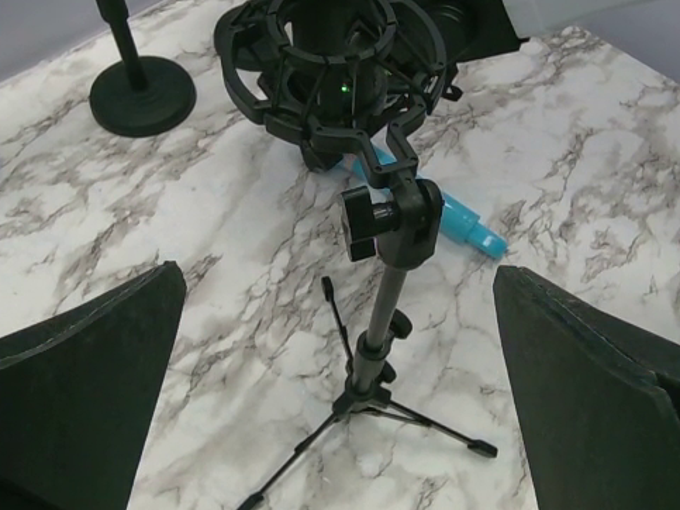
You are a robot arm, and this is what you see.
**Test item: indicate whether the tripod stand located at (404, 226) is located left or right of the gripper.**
Right.

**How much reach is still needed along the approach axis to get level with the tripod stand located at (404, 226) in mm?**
Around 34 millimeters.

